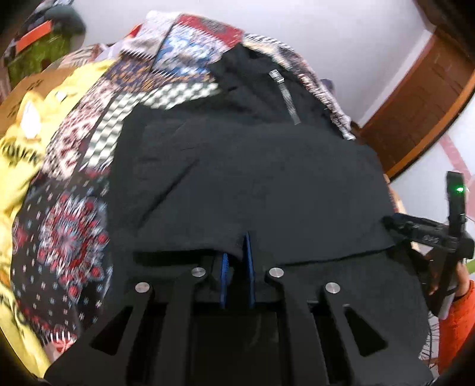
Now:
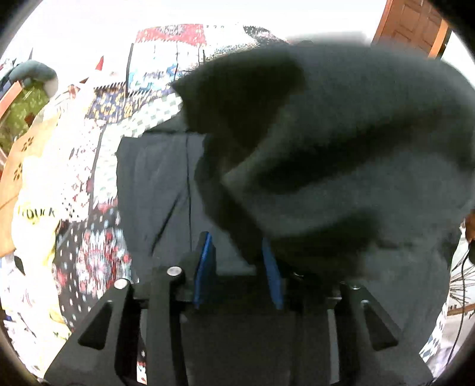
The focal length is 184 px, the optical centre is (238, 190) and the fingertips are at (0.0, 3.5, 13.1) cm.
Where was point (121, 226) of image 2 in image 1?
[107, 200]
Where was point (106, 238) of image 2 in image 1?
[85, 208]
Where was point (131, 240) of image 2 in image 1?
[113, 218]
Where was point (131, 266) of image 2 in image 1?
[105, 248]
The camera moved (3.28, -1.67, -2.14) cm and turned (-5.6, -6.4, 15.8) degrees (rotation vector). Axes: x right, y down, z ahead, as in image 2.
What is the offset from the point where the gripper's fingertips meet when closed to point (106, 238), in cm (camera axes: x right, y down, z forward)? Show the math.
In image 1: (85, 208)
Lens distortion: large, but it mostly cancels out here
With the camera's turn undone = (85, 208) rotated by (5.6, 6.4, -15.8) degrees = (126, 224)
Disparity in x = 126 − 106 = 20 px
Pixels from centre = 126 − 238 = -112 px
Depth = (focal length × move right − pixels from centre × move ahead) ÷ disparity = (184 × 3.28 − (-112) × (-2.14)) ÷ 20 = (603.52 − 239.68) ÷ 20 = 363.84 ÷ 20 = 18.2 cm
Right of the camera ≈ -16.6 cm
Down from the camera ≈ 6.1 cm
Offset = (right, down, depth) − fingertips = (-16.6, 6.1, 18.2) − (0.0, 3.5, 13.1) = (-16.6, 2.6, 5.1) cm
Would the fingertips close on that exact spot? no
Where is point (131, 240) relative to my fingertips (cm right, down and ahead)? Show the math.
In image 1: (113, 218)
Lens distortion: too large to triangulate
Depth ≈ 17.7 cm
Right of the camera ≈ -12.1 cm
Down from the camera ≈ 5.7 cm
Offset = (right, down, depth) − fingertips = (-12.1, 5.7, 17.7) − (0.0, 3.5, 13.1) = (-12.1, 2.2, 4.6) cm
Would the fingertips close on that exact spot? no
